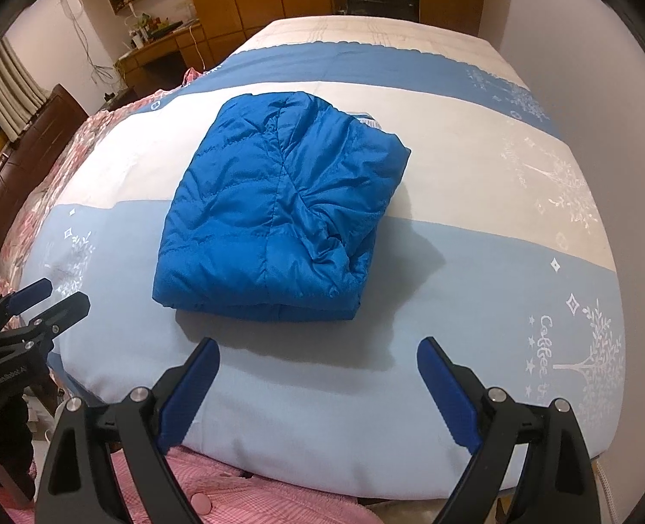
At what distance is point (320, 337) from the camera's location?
0.256 m

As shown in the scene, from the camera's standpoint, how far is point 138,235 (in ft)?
1.103

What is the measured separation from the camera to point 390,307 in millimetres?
263

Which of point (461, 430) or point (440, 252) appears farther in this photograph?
point (440, 252)

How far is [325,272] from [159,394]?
13.9 centimetres

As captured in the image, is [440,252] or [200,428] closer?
[200,428]

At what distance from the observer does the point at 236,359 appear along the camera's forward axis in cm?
25.1

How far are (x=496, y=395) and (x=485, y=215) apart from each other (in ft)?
0.995

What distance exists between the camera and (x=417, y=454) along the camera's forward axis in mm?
197

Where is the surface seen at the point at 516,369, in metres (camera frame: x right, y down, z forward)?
(0.218, 0.117, 0.218)

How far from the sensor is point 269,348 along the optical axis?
0.255 meters

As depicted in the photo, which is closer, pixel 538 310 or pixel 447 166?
pixel 538 310

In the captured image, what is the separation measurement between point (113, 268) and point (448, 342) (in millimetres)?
468

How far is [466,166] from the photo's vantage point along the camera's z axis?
13.29 inches

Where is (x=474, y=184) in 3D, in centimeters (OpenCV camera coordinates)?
(21.7, -11.3, 32.3)

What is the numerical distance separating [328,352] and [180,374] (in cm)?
18.4

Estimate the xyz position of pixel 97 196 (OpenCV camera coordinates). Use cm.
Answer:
(-49.3, -15.1, 41.1)

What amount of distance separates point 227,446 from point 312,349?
0.144m

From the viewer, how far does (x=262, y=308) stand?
0.240m

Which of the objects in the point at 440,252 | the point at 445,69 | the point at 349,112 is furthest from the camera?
the point at 445,69

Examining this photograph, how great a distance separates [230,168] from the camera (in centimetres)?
24.5

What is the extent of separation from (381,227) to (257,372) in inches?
8.32

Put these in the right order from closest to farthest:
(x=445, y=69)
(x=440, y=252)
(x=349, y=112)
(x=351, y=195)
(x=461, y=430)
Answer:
1. (x=461, y=430)
2. (x=351, y=195)
3. (x=440, y=252)
4. (x=349, y=112)
5. (x=445, y=69)
